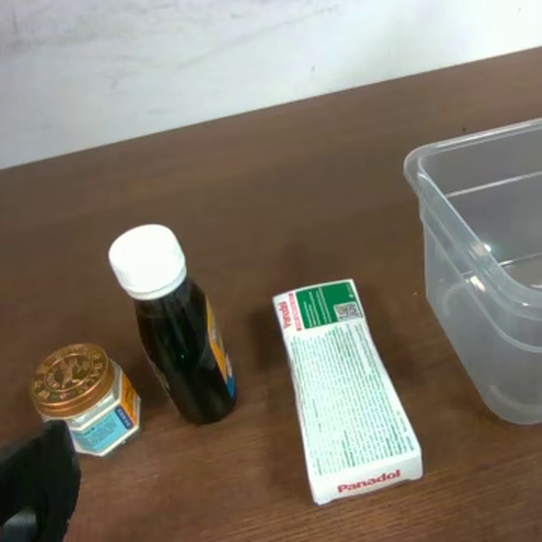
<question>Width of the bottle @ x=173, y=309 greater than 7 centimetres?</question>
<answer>No.</answer>
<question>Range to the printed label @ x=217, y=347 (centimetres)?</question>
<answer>Approx. 25.2 centimetres.</answer>
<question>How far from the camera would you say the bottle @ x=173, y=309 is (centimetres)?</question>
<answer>Approx. 22.0 centimetres.</answer>
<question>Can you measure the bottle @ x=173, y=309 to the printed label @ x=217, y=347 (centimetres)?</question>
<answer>Approx. 4.0 centimetres.</answer>
